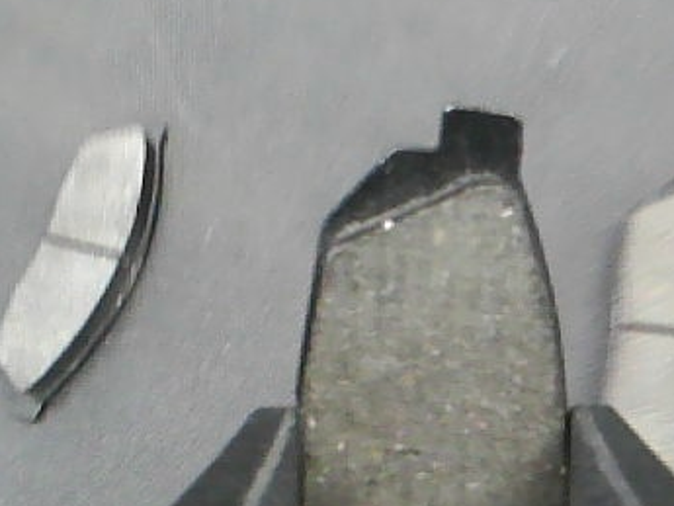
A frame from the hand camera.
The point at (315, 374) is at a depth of 0.12 meters.
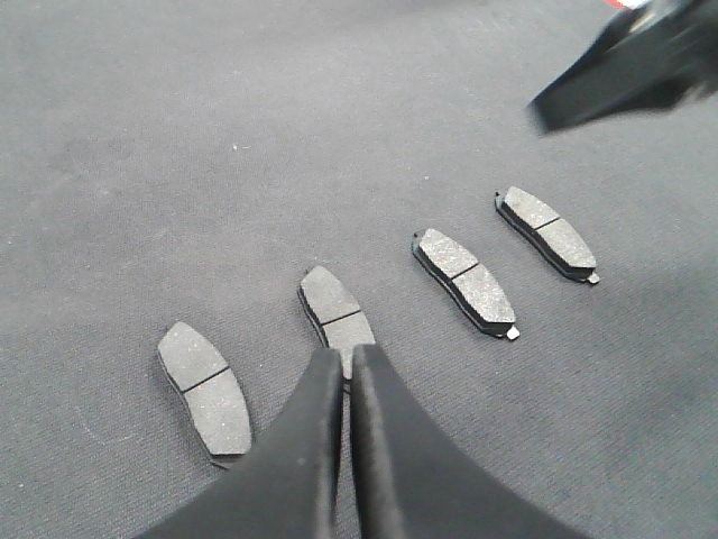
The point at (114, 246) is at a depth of 0.42 meters.
